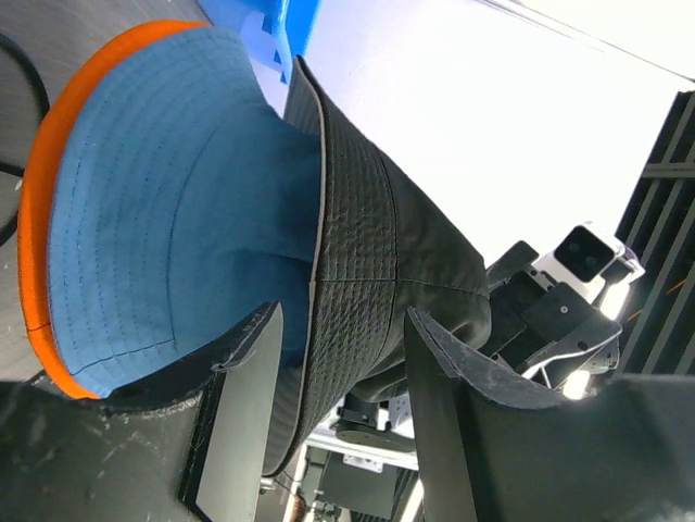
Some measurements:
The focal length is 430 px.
**After rotating the picture a whole turn, is the blue hat near 185,220 on the left or right of the orange hat near 51,138?**
right

**Sweeping your eyes left to right across the picture, which one do you see second, the blue hat near 185,220 or the orange hat near 51,138?**
the blue hat

